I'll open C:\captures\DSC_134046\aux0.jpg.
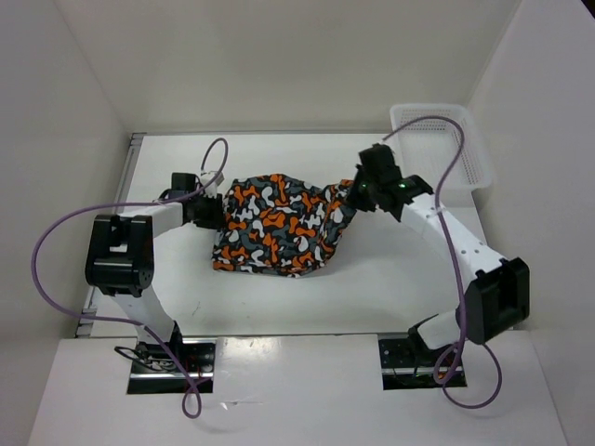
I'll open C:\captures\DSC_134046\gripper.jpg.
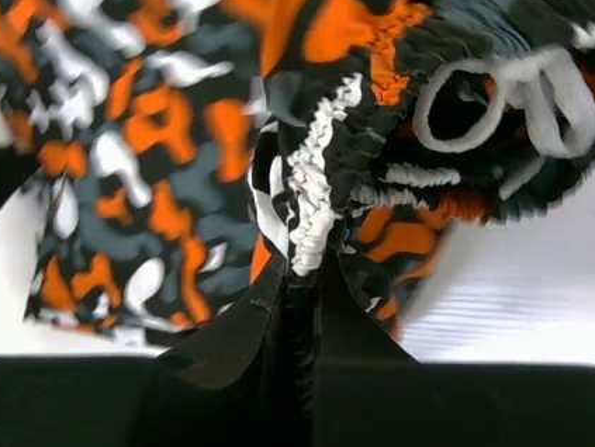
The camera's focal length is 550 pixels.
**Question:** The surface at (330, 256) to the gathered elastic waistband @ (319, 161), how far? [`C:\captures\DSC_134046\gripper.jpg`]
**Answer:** 3.0 cm

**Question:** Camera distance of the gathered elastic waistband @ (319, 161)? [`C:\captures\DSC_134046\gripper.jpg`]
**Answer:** 11.4 cm

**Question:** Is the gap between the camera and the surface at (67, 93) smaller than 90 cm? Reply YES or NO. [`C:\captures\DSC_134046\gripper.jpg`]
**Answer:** YES

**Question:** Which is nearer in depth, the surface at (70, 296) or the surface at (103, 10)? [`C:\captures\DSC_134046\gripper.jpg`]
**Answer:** the surface at (103, 10)

